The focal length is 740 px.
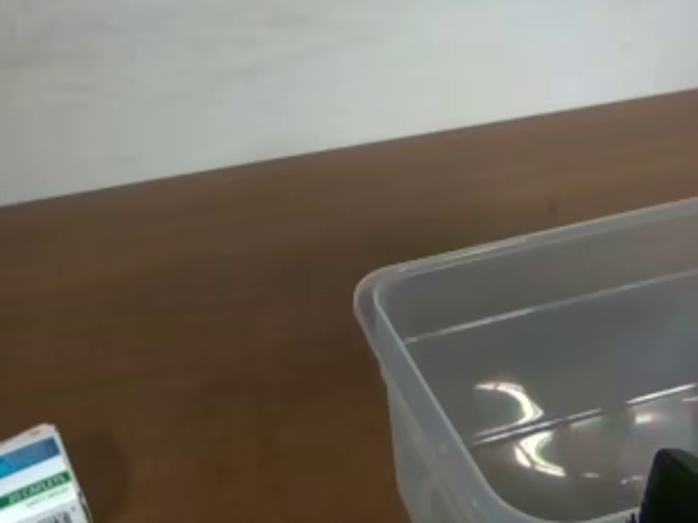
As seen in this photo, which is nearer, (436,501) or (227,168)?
(436,501)

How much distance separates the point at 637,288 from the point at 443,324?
3.47 inches

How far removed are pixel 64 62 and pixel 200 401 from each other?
12.36 inches

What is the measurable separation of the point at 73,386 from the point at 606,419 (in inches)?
10.54

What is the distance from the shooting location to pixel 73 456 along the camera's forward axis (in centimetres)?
34.4

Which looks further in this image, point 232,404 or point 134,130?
point 134,130

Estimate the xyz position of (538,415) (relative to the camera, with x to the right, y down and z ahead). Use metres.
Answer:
(0.083, 0.068, 0.337)

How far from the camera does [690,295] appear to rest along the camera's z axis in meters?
0.328

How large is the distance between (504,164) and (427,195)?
0.079 metres

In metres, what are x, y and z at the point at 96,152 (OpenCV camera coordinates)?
(-0.206, -0.088, 0.582)

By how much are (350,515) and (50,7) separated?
1.386 feet

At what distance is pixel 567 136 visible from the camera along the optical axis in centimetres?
62.1

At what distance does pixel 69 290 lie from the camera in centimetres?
46.8

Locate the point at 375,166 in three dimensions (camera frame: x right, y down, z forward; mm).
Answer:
(20, -77, 599)

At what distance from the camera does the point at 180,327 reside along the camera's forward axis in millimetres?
429

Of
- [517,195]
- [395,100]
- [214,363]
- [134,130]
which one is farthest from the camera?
[395,100]

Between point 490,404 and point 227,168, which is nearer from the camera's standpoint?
point 490,404

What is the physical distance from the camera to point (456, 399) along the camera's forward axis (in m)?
0.317

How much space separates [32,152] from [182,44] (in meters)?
0.149

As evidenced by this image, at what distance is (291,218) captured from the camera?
1.747 feet

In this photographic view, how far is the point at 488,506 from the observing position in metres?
0.200

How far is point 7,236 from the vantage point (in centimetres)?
53.8

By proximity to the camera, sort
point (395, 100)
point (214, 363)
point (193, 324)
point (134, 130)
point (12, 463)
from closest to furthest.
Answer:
point (12, 463) < point (214, 363) < point (193, 324) < point (134, 130) < point (395, 100)
